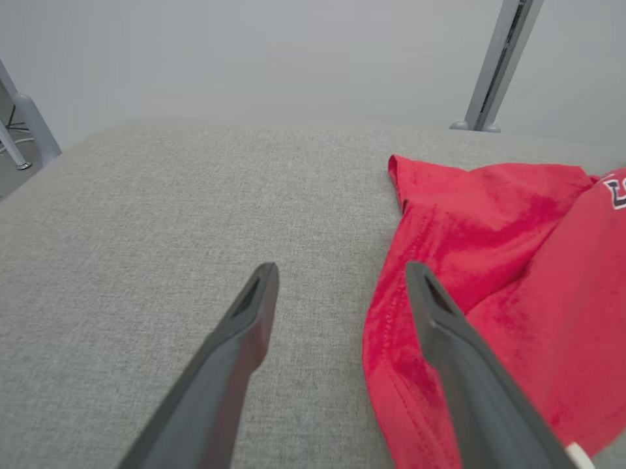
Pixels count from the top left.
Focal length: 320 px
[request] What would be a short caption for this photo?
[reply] Gripper above crumpled red fabric
[request] Estimate how far from the lens point column 66, row 126 is. Use centimeters. Digits only.
[reply] 75.2
[request] Work out whether the garment seen at column 551, row 273 or point column 179, row 120 is the more distant one.
[reply] point column 179, row 120
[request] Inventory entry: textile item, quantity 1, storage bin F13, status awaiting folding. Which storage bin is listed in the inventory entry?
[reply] The listed storage bin is F13.
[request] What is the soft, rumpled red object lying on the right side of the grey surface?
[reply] A piece of red fabric
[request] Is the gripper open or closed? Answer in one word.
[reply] Open
[request] Please tell me the depth of point column 150, row 167 as seen from the camera. Use centimeters. Digits only.
[reply] 29.1
